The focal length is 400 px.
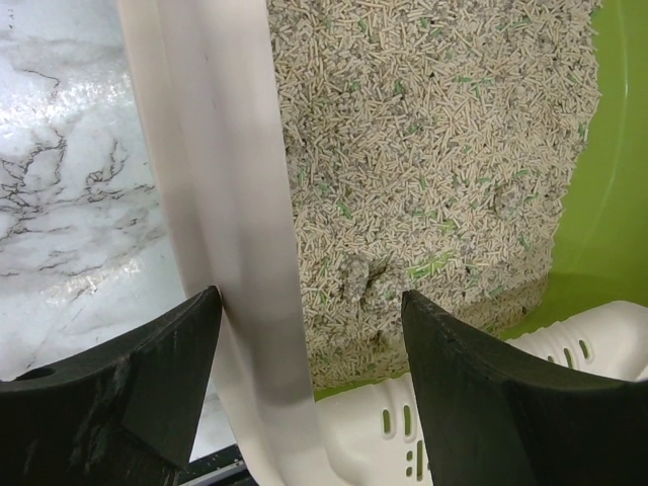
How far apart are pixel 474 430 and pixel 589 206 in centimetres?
26.7

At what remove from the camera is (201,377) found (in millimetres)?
126

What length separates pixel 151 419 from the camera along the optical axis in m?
0.09

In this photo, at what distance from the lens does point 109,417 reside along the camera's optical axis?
0.07 m

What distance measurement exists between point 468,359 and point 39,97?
0.22 m

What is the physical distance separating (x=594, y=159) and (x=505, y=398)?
274 mm

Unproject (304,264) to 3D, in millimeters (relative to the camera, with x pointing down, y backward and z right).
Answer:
(11, -248, -14)

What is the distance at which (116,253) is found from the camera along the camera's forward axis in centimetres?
22.1

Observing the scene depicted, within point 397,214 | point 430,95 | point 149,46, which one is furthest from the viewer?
point 397,214

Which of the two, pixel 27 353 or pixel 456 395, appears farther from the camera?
pixel 27 353

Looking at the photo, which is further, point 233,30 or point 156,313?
point 156,313

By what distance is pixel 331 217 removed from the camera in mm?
247

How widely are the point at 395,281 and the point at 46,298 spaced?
0.20m

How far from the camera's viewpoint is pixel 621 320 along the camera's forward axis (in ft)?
0.79

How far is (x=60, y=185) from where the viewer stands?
0.663ft

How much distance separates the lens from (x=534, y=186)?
279mm

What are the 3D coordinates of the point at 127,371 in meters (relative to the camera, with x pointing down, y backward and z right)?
(0.025, -0.079, -0.040)

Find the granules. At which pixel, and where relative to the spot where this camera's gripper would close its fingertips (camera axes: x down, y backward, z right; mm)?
(435,152), offset (-79, -100, 75)
